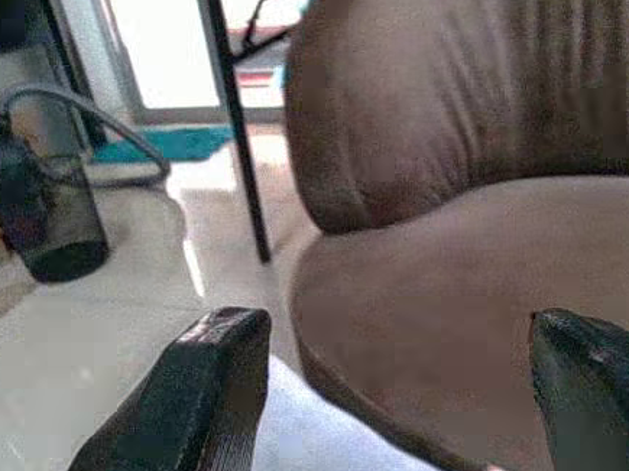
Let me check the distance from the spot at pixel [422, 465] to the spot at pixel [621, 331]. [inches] About 15.5 inches
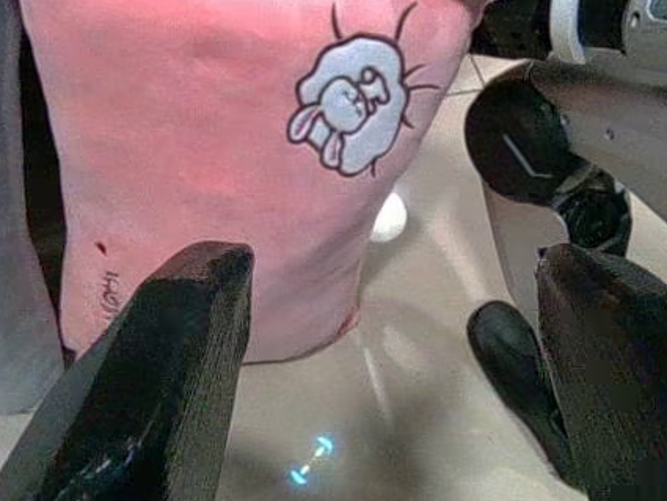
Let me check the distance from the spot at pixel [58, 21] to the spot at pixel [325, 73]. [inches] About 5.3 inches
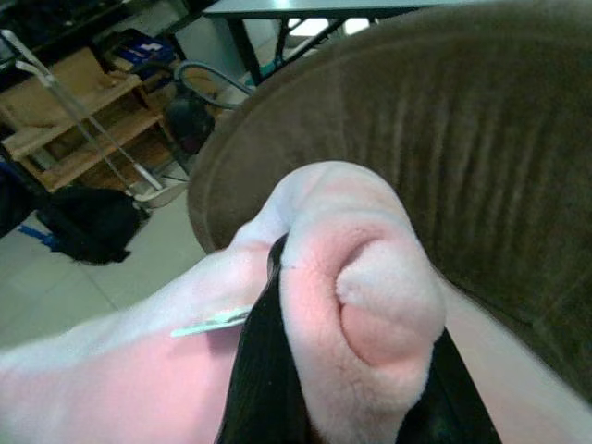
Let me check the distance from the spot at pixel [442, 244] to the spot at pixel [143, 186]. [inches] About 56.3 inches
